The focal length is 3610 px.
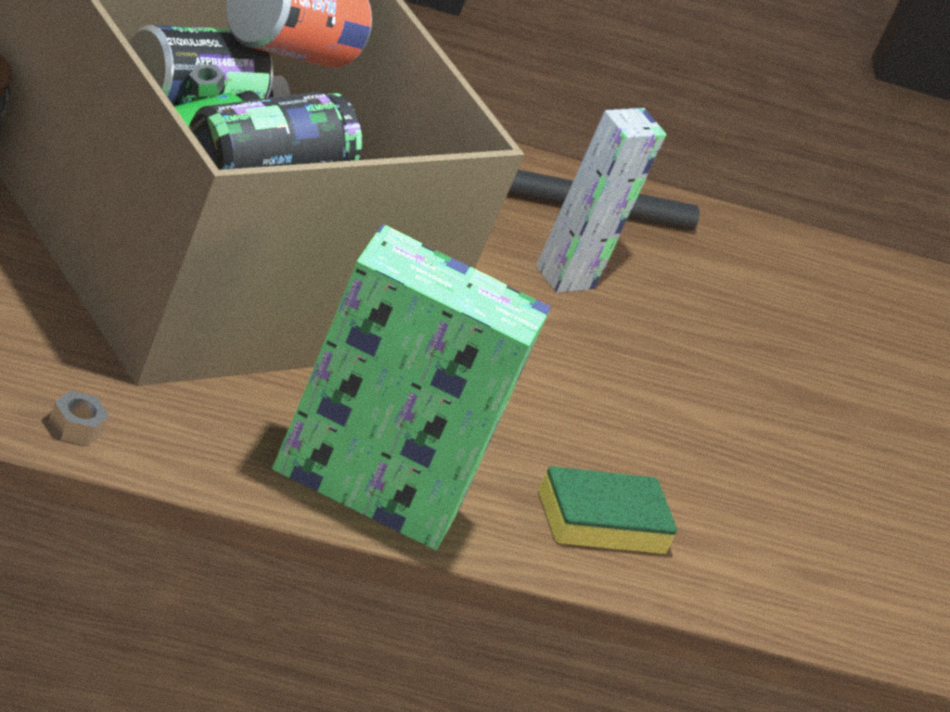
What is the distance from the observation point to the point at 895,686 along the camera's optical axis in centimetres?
297.0

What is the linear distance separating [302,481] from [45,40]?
1.430ft

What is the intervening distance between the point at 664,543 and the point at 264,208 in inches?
17.39

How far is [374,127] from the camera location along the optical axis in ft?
10.310

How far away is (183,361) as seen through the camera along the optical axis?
9.646ft

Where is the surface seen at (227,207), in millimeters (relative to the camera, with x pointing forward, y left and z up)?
(2838, 194, 117)

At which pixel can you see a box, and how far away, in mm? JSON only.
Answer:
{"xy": [409, 386], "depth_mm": 2826}

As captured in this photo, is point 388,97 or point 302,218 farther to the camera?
point 388,97

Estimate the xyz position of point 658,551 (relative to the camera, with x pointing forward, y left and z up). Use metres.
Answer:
(2.992, -0.152, -0.162)

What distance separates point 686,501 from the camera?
3.065m

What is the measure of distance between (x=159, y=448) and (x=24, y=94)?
1.176 feet

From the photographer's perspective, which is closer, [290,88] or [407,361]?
[407,361]

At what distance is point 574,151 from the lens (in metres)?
5.208

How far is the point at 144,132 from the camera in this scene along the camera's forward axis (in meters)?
2.887

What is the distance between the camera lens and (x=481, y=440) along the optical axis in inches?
111.49

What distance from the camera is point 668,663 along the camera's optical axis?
439.0cm

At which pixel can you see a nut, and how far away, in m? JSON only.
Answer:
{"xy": [78, 418], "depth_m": 2.843}

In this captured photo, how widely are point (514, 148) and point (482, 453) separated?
27.0 cm
